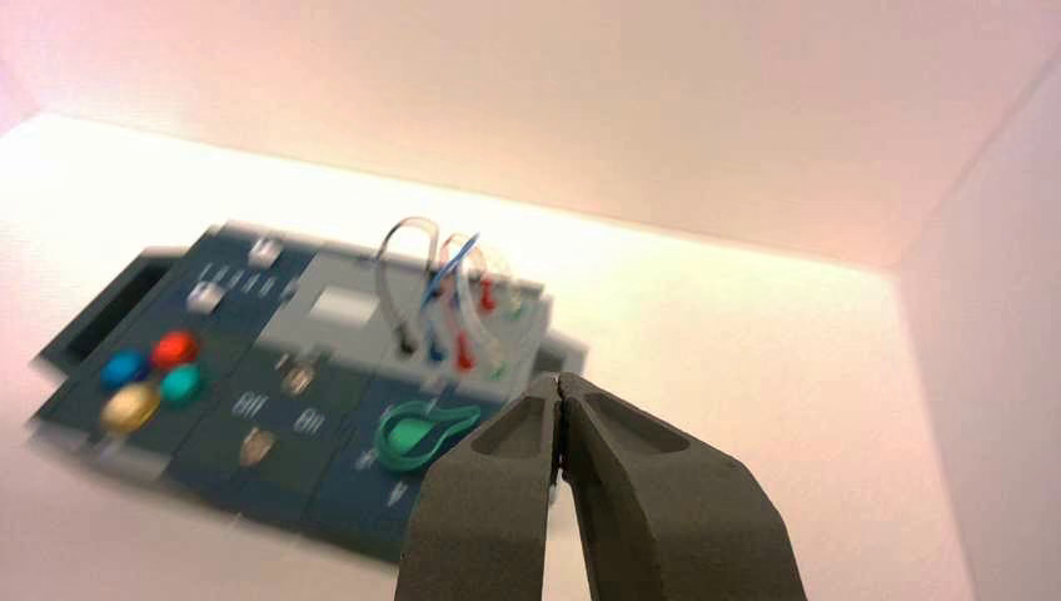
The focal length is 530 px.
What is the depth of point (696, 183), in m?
0.560
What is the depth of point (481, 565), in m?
0.069
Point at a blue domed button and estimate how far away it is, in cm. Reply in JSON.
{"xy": [126, 368], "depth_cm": 37.5}
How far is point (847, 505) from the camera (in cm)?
42.0
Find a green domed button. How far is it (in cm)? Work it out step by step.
Location: (182, 381)
Edge pixels: (180, 366), (180, 406)
Apparent size = 406 - 366 = 40 px
Physical size ≈ 2.8 cm
Distance = focal length · physical size / apparent size = 530 · 2.8 / 40 = 37.1 cm
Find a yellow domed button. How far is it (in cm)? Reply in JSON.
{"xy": [130, 407], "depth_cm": 35.6}
